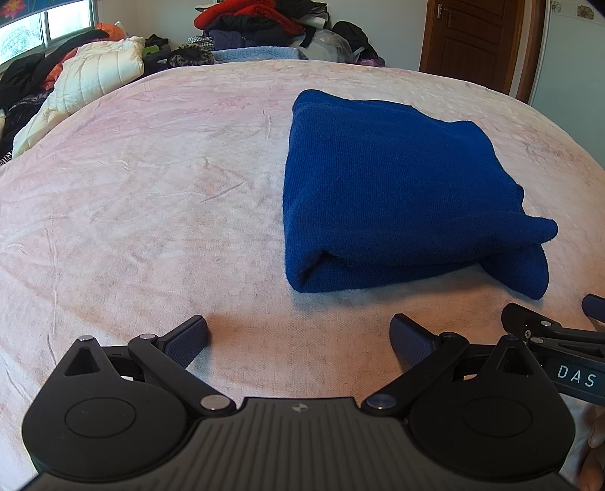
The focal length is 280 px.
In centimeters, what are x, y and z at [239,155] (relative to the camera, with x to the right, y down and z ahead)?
(-6.4, -10.2, 28.5)

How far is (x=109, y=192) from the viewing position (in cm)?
24.4

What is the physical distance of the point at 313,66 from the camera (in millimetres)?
608

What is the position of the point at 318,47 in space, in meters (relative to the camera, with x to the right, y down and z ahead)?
(0.128, -1.410, 1.595)

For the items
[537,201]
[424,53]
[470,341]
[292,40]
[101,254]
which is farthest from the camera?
[424,53]

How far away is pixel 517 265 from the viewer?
0.537 feet

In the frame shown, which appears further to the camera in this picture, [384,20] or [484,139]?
[384,20]

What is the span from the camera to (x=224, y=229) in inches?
8.28

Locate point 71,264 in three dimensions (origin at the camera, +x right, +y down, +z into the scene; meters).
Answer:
(-0.191, 0.012, 0.180)

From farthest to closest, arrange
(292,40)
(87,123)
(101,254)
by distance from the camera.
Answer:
(292,40) > (87,123) > (101,254)

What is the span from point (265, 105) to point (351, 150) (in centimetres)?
25.3

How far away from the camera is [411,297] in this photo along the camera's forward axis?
0.173 metres

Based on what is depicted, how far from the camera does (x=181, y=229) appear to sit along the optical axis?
210 millimetres

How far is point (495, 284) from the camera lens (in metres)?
0.177

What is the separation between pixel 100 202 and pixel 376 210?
261 millimetres

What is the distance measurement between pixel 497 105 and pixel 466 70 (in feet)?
6.685

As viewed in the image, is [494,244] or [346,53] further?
[346,53]

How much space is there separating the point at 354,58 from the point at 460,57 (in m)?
1.028

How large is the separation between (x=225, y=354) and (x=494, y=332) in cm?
17.2

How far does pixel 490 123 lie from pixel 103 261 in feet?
2.060

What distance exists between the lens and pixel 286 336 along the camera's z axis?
0.156 metres

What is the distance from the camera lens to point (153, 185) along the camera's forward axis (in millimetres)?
251
